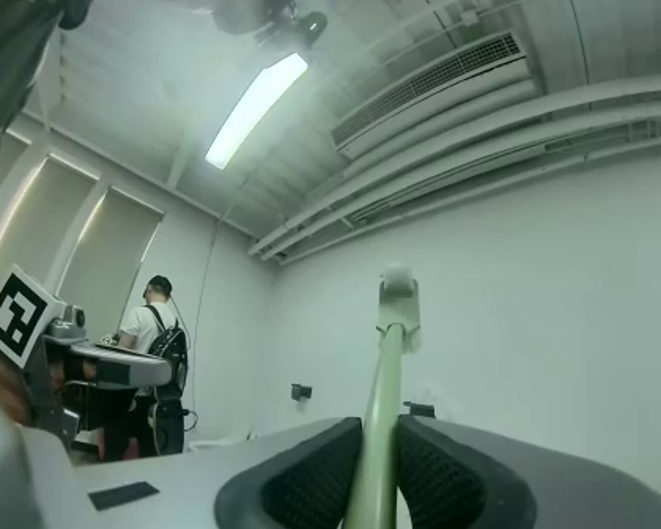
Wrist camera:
whether the handle at (381, 372) is farther from the viewer than the spot at pixel (304, 260)
Answer in JSON.
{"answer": false}
What's the camera's distance to the spot at pixel (301, 115) (metres)? Answer in JSON.
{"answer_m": 1.71}
Which is at less depth: the spot at pixel (277, 386) or the spot at pixel (263, 115)? Answer in JSON.
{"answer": "spot at pixel (263, 115)"}
how far between the spot at pixel (359, 471) and the handle at (381, 372)
Answer in metres. Answer in JSON.
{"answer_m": 0.06}
From the spot at pixel (301, 115), how far is the spot at pixel (304, 260) (metres)? Answer in JSON.
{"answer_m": 1.62}
So how far away from us is the spot at pixel (359, 471) in this picture (metres)? Answer in JSON.
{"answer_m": 0.08}
Of the spot at pixel (358, 153) and the spot at pixel (353, 77), which has the smaller depth? Answer in JSON.
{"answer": "spot at pixel (353, 77)"}
Based on this photo, what's the distance between the spot at pixel (277, 386) and the spot at pixel (353, 77) (metres)? Answer in JSON.
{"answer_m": 2.75}
